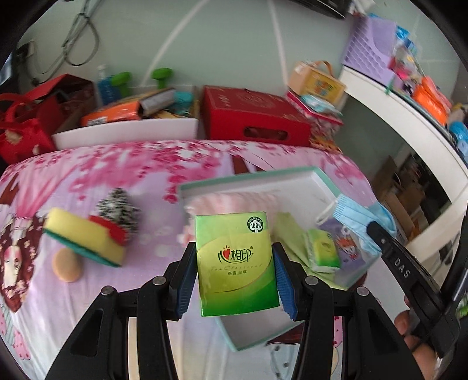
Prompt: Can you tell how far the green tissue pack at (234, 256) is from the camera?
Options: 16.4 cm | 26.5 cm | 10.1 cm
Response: 10.1 cm

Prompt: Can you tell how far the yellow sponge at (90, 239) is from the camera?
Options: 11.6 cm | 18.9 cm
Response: 11.6 cm

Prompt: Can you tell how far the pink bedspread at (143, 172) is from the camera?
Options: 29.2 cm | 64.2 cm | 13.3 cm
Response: 29.2 cm

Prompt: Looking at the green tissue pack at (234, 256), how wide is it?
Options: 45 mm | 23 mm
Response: 45 mm

